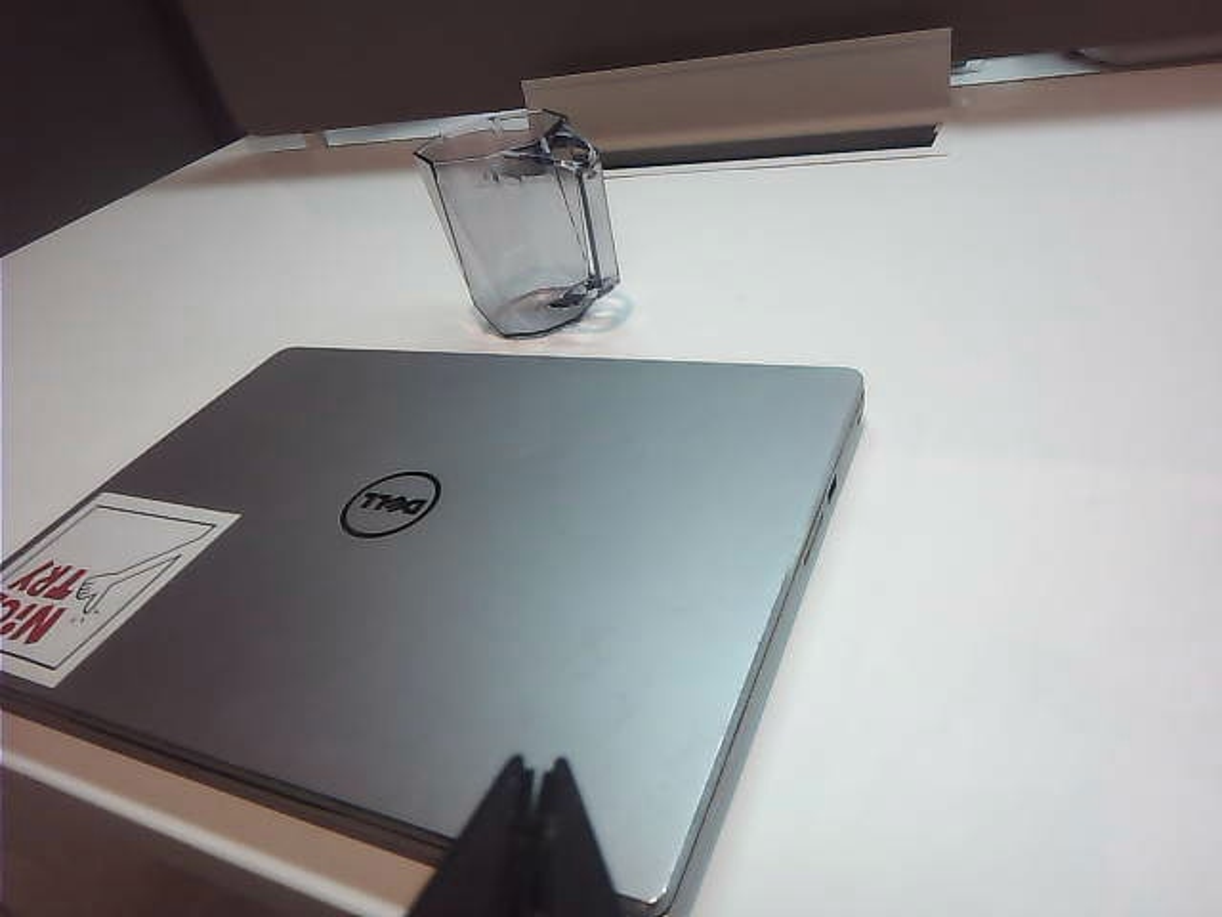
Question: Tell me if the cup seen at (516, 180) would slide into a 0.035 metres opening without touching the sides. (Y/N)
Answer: N

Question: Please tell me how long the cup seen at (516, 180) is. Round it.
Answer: 0.12 metres

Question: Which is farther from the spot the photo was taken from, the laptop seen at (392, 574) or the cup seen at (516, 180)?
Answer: the cup

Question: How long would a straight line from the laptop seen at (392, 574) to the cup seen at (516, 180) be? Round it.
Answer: 0.22 metres

